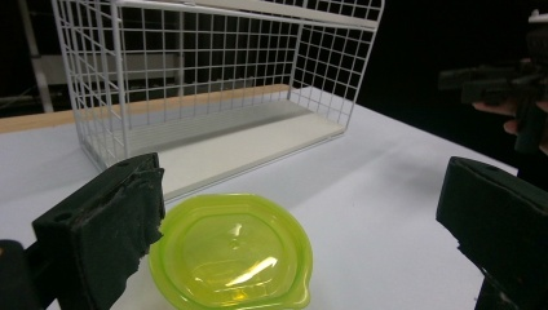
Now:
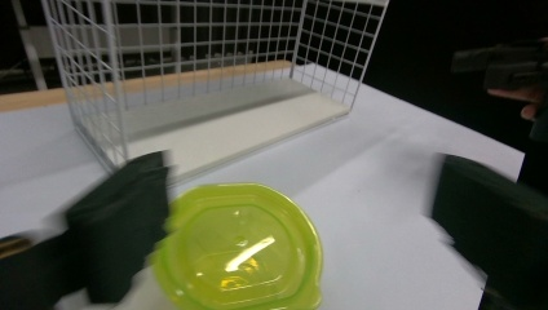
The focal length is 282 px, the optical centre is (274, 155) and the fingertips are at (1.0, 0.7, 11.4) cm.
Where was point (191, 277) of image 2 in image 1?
[188, 278]
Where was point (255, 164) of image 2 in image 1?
[252, 179]
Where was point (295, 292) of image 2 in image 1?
[285, 292]
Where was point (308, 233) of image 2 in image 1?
[299, 238]
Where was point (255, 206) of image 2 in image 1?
[249, 214]
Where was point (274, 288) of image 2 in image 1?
[266, 289]
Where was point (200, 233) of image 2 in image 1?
[197, 239]
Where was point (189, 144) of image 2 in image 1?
[189, 160]
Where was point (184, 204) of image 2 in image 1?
[180, 213]
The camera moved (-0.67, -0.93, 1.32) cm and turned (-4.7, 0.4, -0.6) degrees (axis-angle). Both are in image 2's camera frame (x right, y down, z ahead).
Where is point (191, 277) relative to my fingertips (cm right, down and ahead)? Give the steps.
Match in image 1: (188, 278)
Lens distortion: small
With the camera's turn undone = (188, 278) rotated by (4.7, -0.4, 0.6) degrees = (187, 251)
Disparity in y = 251 - 277 = -26 px
Pixels from centre = 251 - 155 = 96 px
Depth = (focal length × move down - pixels from centre × move ahead) / disparity = (282 × (-0.93) - 96 × 1.32) / (-26) = (-262.26 - 126.72) / (-26) = -388.98 / (-26) = 15.0 cm
Right of the camera = (x - centre x) × depth / focal length = (191 - 274) × 15.0 / 282 = -4.4 cm
Down from the camera = (y - centre y) × depth / focal length = (277 - 155) × 15.0 / 282 = 6.5 cm
Offset = (right, down, depth) - fingertips = (-4.4, 6.5, 15.0) - (1.0, 0.7, 11.4) = (-5.4, 5.8, 3.6) cm
Between the fingers? no
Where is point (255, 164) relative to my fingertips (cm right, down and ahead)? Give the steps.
Match in image 1: (252, 179)
Lens distortion: small
With the camera's turn undone = (252, 179) rotated by (4.7, -0.4, 0.6) degrees = (250, 156)
Disparity in y = 156 - 164 = -8 px, too small to triangulate
Depth by eye ≈ 34.5 cm
Right of the camera = (x - centre x) × depth / focal length = (255 - 274) × 34.5 / 282 = -2.3 cm
Down from the camera = (y - centre y) × depth / focal length = (164 - 155) × 34.5 / 282 = 1.1 cm
Offset = (right, down, depth) - fingertips = (-2.3, 1.1, 34.5) - (1.0, 0.7, 11.4) = (-3.3, 0.4, 23.1) cm
Between the fingers? no
